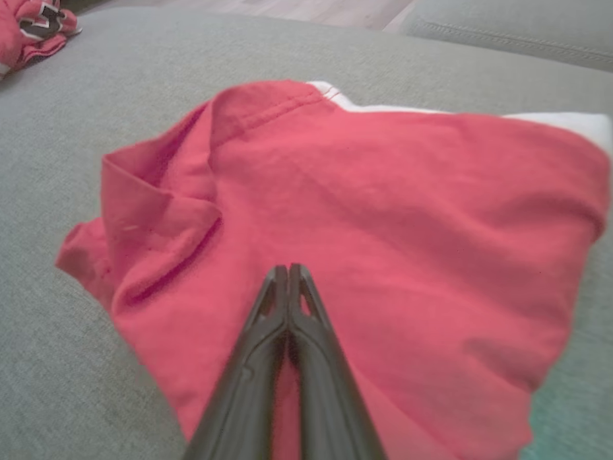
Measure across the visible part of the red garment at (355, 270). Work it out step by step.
Actual size ≈ 16.6 cm
Opposite edges: (64, 241), (577, 293)
Size in the image = √((577 - 64)² + (293 - 241)²) = 516 px
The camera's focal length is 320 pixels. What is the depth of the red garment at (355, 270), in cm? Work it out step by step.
Distance from the camera = focal length · actual size / size in the image = 320 · 16.6 / 516 = 10.3 cm
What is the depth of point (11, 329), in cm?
14.8
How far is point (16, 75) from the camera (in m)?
0.304
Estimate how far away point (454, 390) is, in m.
0.084
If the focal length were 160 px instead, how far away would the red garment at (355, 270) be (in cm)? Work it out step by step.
Distance from the camera = focal length · actual size / size in the image = 160 · 16.6 / 516 = 5.1 cm
